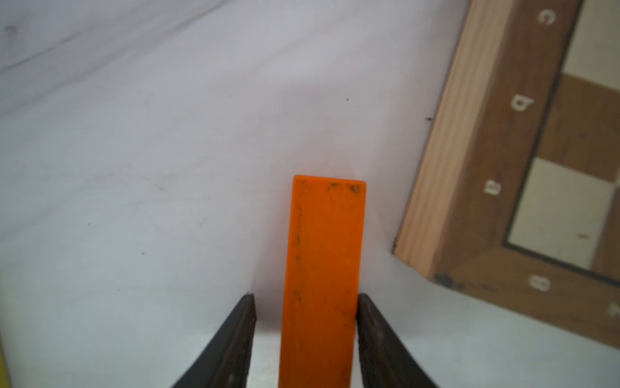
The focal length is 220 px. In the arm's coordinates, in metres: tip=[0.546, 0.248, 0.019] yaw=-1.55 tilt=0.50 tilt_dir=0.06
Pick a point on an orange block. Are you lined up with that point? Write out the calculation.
Orange block: at (323, 268)
Spot straight below the gripper: (304, 309)
Gap right in the image ≈ 0.007 m
Gap up in the image ≈ 0.022 m
Image right, in the arm's axes = (cos(yaw), sin(yaw)) = (cos(-1.55), sin(-1.55)) = (0.021, -1.000)
Image up, in the arm's axes = (-sin(yaw), cos(yaw)) = (1.000, 0.021)
Move = gap right × image right + gap up × image up = 0.007 × (0.021, -1.000) + 0.022 × (1.000, 0.021) = (0.022, -0.007) m
Target = tip + move = (0.546, 0.248) + (0.022, -0.007) = (0.568, 0.241) m
Length of the move = √(0.022² + (-0.007)²) = 0.023 m
Lined up (within 0.02 m)? 0.023 ≥ 0.02, so no
